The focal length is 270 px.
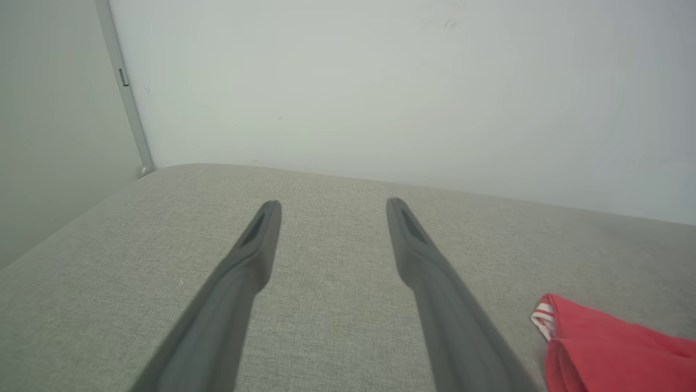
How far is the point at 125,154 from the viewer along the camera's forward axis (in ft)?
2.01

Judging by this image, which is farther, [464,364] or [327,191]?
[327,191]

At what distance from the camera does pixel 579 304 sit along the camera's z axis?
253 mm

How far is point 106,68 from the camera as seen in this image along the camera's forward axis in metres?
0.53

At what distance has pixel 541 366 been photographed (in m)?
0.20

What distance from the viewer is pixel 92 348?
186 mm

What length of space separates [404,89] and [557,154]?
14.52 inches

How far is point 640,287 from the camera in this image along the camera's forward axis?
0.28 meters

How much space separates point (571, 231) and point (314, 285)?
14.63 inches

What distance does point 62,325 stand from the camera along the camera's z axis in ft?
0.65

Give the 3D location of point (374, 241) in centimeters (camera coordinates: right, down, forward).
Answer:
(3.3, 6.3, 31.1)

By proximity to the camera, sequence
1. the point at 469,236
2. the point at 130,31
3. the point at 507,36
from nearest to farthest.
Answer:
the point at 469,236 → the point at 507,36 → the point at 130,31

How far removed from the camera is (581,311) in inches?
9.17

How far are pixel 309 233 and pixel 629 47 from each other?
67.2cm

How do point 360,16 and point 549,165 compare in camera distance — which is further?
point 549,165

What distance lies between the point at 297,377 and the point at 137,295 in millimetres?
159

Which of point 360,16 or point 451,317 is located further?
point 360,16

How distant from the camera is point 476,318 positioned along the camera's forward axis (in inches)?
2.42

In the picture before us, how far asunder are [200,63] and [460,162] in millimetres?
606

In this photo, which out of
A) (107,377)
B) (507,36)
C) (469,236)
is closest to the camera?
(107,377)

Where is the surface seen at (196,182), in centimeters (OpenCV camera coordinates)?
(-23.0, -0.7, 40.7)

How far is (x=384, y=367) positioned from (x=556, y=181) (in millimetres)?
631

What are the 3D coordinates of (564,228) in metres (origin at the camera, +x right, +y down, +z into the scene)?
(0.313, 0.061, 0.376)
